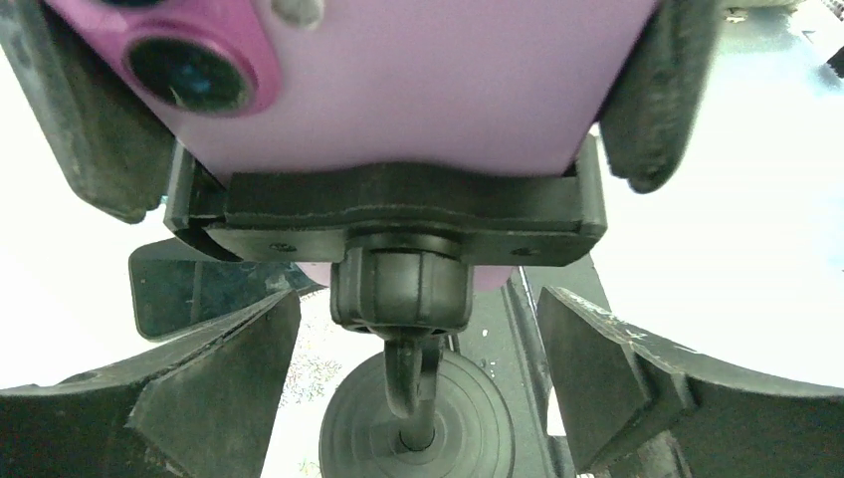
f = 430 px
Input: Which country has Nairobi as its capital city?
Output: Kenya
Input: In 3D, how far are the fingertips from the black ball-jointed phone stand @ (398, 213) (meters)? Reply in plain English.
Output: Looks like 0.079 metres.
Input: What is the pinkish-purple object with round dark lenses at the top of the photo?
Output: It appears to be a smartphone, seen from the back.
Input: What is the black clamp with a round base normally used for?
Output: Holding a phone upright
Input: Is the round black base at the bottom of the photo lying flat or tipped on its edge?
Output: Lying flat
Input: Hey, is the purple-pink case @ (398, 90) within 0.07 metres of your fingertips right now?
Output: no
